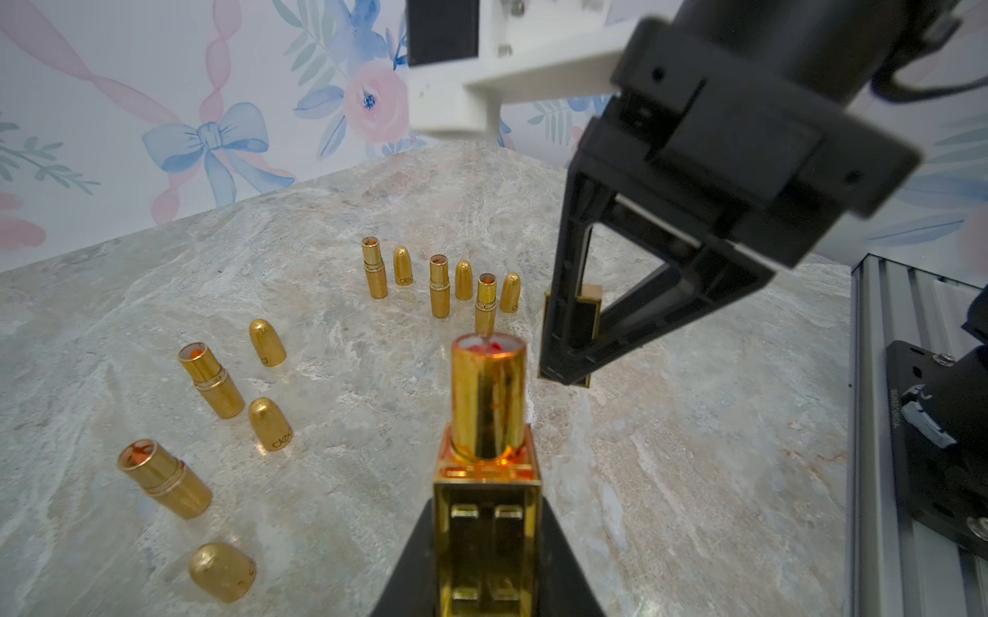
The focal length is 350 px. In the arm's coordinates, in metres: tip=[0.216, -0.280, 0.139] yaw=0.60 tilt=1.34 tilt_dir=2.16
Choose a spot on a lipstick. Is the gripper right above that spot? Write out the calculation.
Lipstick: pixel (488, 428)
Where the gripper would land: (487, 508)
Gap right in the image ≈ -0.002 m
Gap up in the image ≈ 0.001 m
Image right, in the arm's axes = (cos(yaw), sin(yaw)) = (cos(0.60), sin(0.60)) = (0.825, 0.565)
Image up, in the arm's axes = (-sin(yaw), cos(yaw)) = (-0.565, 0.825)
Move = gap right × image right + gap up × image up = -0.002 × (0.825, 0.565) + 0.001 × (-0.565, 0.825) = (-0.002, 0.000) m
New position = tip + move = (0.216, -0.280) + (-0.002, 0.000) = (0.214, -0.280) m
Distance to move = √((-0.002)² + 0.000²) = 0.002 m
Lined up (within 0.02 m)? 0.002 < 0.02, so yes
